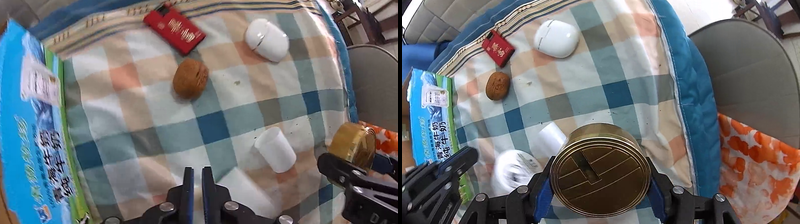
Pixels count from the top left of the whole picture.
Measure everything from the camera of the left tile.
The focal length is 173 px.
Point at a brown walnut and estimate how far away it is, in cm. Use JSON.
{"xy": [190, 80], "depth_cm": 16.4}
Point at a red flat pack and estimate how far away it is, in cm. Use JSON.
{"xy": [173, 30], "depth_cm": 17.7}
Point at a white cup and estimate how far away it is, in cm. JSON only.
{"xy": [275, 150], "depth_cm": 17.8}
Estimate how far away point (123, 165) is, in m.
0.17
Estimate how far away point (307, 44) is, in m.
0.19
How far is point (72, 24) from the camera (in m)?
0.16
